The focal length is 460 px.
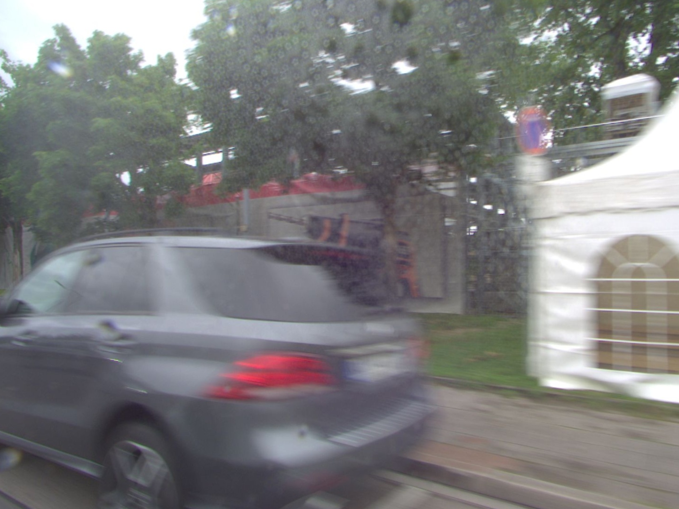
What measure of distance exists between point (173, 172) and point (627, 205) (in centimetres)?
1128

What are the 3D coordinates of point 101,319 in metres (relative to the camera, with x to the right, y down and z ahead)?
(-1.42, 0.37, 2.87)

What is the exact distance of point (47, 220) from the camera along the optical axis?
13.7m

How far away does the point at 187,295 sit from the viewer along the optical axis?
2520mm

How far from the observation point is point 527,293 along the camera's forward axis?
12.4 m

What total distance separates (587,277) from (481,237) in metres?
7.45

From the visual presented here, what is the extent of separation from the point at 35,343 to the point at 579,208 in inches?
204

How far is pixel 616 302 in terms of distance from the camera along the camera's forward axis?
27.5 ft

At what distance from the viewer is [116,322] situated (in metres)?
2.68

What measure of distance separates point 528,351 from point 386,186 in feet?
12.1

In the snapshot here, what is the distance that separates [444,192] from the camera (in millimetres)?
11385

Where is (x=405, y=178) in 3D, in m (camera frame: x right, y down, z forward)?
(1.45, -1.58, 9.91)

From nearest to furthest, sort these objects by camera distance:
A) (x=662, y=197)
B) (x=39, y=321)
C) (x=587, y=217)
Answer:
(x=39, y=321), (x=662, y=197), (x=587, y=217)

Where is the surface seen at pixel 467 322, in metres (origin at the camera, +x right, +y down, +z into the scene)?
(2.88, 1.45, 10.11)

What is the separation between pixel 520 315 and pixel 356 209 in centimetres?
516

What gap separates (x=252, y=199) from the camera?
1540 centimetres

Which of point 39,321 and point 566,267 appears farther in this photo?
point 566,267

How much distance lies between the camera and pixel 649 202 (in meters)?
4.64

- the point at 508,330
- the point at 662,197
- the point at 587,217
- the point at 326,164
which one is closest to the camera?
the point at 662,197

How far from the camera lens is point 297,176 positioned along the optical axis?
26.8 ft

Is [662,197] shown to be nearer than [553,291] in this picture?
Yes

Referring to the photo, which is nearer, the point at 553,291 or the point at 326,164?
the point at 553,291

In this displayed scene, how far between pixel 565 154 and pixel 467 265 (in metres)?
3.25
